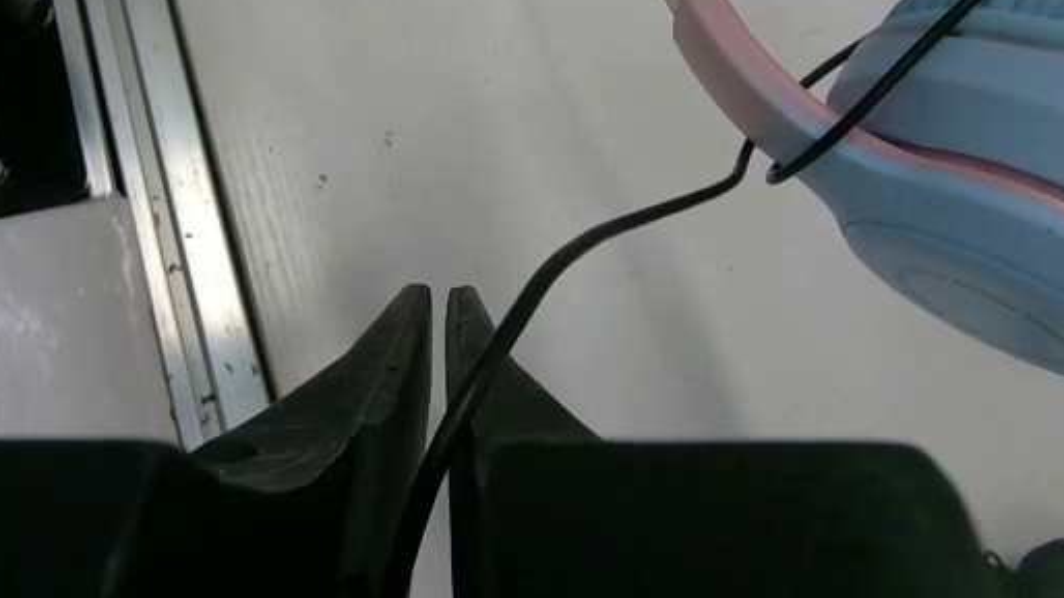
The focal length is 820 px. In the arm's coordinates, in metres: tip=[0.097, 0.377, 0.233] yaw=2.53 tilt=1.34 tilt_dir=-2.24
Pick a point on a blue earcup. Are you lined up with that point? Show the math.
Blue earcup: at (990, 185)
Going straight down, the gripper lands at: (331, 468)
Gap right in the picture ≈ 0.085 m
Gap up in the picture ≈ 0.013 m
Picture right, in the arm's axes = (cos(yaw), sin(yaw)) = (cos(2.53), sin(2.53)) = (-0.819, 0.574)
Picture up, in the arm's axes = (-sin(yaw), cos(yaw)) = (-0.574, -0.819)
Move = gap right × picture right + gap up × picture up = 0.085 × (-0.819, 0.574) + 0.013 × (-0.574, -0.819) = (-0.077, 0.038) m
Goal = tip + move = (0.097, 0.377) + (-0.077, 0.038) = (0.020, 0.415) m
Length of the move = √((-0.077)² + 0.038²) = 0.086 m
Lined up (within 0.02 m)? 0.086 ≥ 0.02, so no
